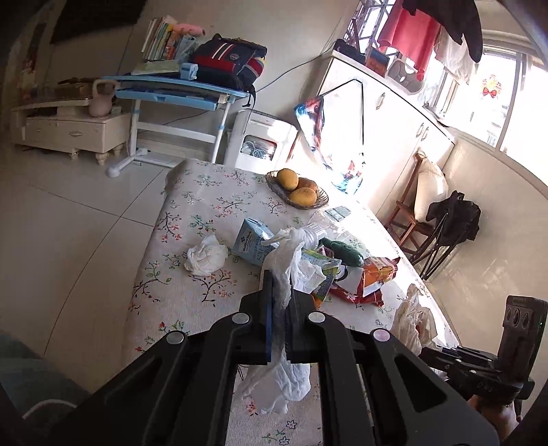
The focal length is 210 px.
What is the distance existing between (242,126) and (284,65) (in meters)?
0.526

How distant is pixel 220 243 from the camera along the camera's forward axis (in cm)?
27.3

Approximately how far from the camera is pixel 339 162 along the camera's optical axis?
119.2 cm

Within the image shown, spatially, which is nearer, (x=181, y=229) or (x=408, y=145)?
(x=181, y=229)

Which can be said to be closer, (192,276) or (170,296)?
(170,296)

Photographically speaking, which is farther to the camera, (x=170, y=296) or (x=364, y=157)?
(x=364, y=157)

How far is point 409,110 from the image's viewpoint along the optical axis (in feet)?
3.338

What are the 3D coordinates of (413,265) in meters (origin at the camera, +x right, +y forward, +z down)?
(1.033, 1.277, 0.306)

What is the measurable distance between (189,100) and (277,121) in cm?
50.8

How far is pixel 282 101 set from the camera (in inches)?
47.60

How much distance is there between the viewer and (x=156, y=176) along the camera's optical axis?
1.116m

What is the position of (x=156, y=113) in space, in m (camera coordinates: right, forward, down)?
(-0.793, 1.135, -0.742)

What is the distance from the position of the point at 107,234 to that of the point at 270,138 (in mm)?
980

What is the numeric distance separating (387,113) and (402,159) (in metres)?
0.359

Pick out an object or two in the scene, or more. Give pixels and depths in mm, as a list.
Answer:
- blue carton (252, 242): 235 mm
- white crumpled tissue (286, 261): 104 mm
- flowered table (192, 274): 216 mm
- blue desk (178, 91): 791 mm

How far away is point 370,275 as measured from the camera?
0.847ft

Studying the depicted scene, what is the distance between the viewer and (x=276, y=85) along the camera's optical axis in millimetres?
1149

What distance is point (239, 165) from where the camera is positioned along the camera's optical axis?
1.233 metres
